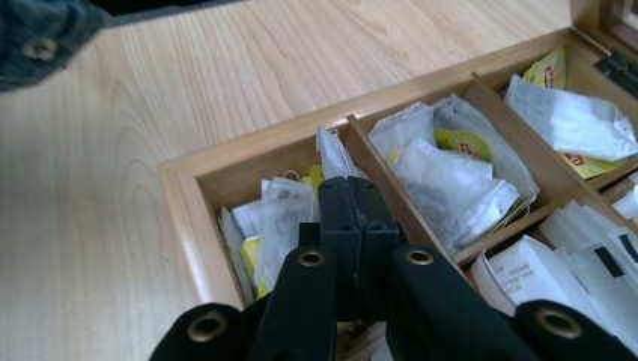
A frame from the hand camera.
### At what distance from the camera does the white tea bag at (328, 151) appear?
110 millimeters

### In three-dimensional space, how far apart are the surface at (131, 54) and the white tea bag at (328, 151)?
235 millimeters

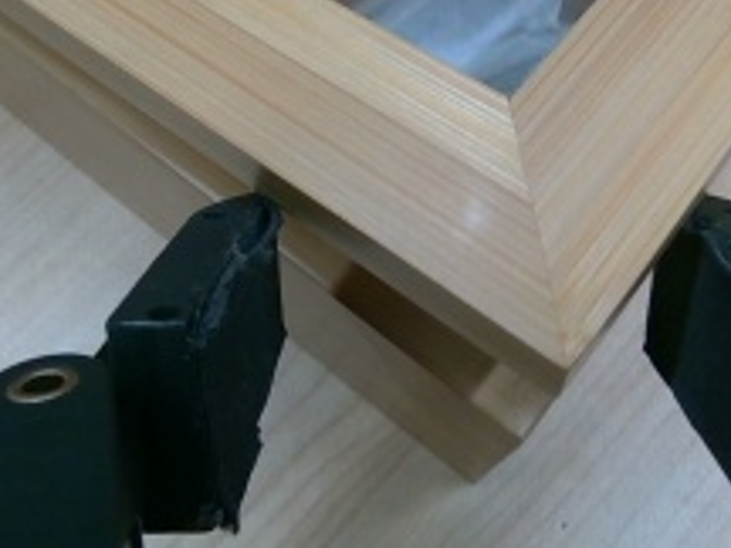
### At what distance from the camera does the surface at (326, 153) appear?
89 millimeters

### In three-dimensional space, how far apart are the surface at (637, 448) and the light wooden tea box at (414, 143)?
120 millimeters

